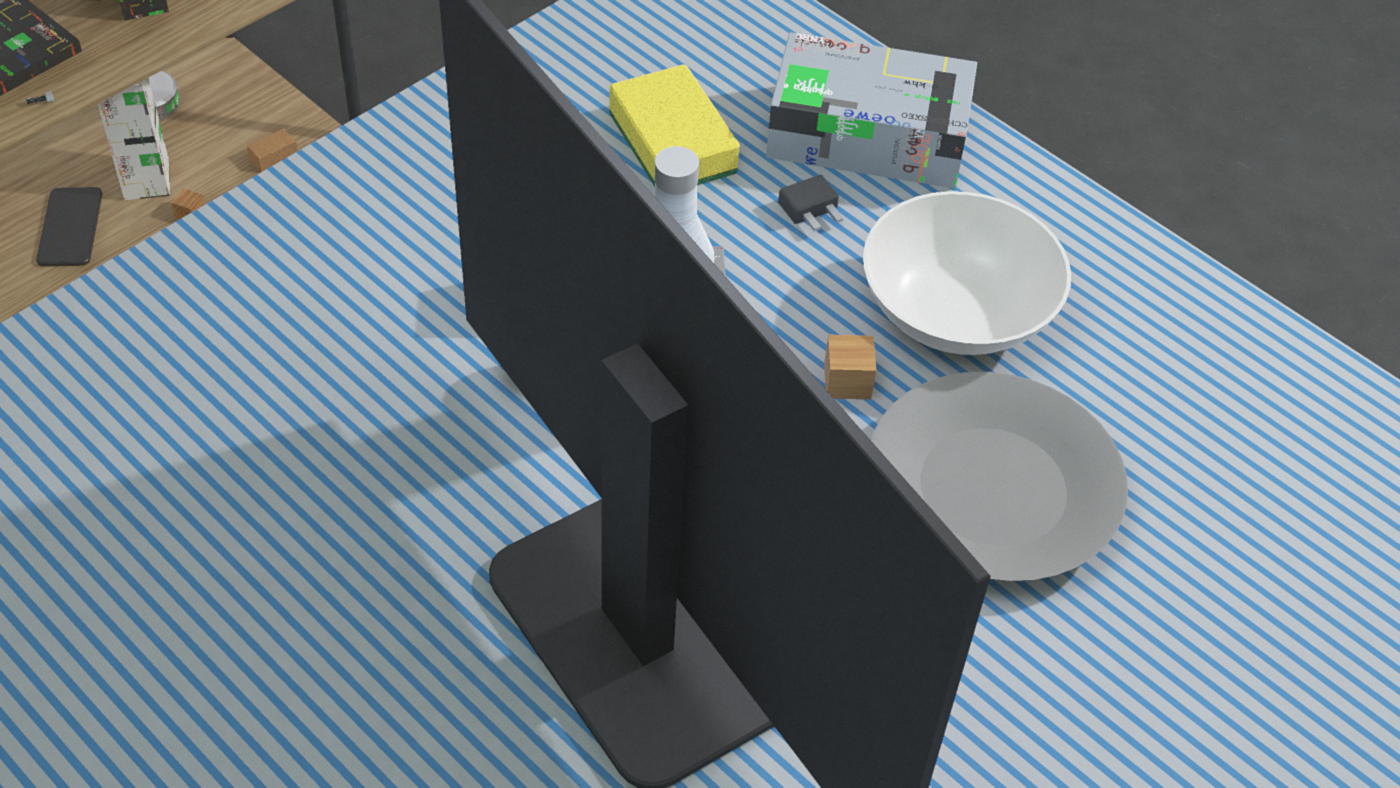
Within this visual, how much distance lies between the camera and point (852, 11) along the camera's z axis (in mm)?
2960

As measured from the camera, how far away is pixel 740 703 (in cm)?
125.6

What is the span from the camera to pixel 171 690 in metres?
1.256

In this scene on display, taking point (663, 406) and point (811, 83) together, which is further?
point (811, 83)

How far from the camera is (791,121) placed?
5.155 feet

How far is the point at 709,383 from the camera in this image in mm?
1035

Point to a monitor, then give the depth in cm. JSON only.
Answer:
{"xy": [689, 471], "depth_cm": 111.8}

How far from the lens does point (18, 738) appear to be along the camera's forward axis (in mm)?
1228

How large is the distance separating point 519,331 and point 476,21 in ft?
0.823

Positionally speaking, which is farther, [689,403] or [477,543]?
[477,543]

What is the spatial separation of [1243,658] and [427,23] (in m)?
1.943

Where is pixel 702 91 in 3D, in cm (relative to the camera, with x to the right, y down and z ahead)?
(0.2, -26.3, 160.9)

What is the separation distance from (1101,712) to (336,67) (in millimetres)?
1899

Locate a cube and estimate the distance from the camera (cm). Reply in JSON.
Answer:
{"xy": [850, 366], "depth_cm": 141.7}

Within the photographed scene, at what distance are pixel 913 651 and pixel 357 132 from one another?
0.851 meters

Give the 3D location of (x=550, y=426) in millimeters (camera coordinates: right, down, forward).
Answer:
(-106, 23, 1314)

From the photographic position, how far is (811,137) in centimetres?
158.1

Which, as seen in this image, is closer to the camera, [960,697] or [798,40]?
[960,697]

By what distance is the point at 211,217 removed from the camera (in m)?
1.537
